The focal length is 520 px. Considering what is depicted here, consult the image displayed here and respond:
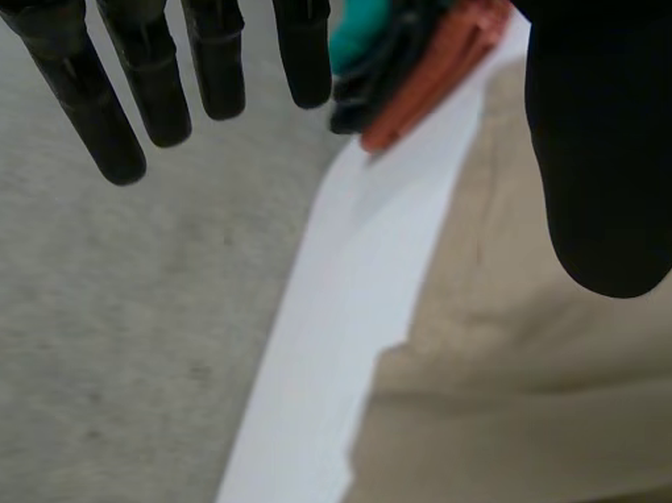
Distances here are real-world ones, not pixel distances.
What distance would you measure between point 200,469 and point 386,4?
0.525 m

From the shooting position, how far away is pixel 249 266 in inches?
29.14

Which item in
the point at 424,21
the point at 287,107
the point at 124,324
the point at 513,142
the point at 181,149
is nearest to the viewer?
the point at 513,142

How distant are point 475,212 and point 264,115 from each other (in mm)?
618

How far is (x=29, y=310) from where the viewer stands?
552 millimetres

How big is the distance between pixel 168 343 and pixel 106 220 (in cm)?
18.0

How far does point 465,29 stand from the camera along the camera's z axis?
0.486 meters

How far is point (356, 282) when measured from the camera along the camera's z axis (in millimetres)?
516

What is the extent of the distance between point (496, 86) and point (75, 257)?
1.639ft

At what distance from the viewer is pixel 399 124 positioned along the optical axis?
0.583m

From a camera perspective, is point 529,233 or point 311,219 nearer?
point 529,233

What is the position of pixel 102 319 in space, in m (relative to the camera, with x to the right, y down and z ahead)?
(-0.274, 0.080, 0.590)

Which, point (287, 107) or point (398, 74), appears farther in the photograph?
point (287, 107)

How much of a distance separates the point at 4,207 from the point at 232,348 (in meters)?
0.322

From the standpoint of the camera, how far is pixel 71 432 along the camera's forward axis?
1.695 ft

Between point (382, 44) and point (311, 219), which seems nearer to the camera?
point (382, 44)

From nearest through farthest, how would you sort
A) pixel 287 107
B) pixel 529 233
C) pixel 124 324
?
pixel 529 233
pixel 124 324
pixel 287 107

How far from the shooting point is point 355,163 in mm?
753

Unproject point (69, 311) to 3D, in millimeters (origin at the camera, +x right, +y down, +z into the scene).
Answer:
(-306, 69, 574)

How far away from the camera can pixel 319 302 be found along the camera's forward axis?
1.928 feet

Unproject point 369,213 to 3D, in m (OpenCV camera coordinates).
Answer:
(0.037, -0.041, 0.580)

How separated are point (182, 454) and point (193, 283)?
217mm

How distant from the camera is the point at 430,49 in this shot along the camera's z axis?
50.2 centimetres
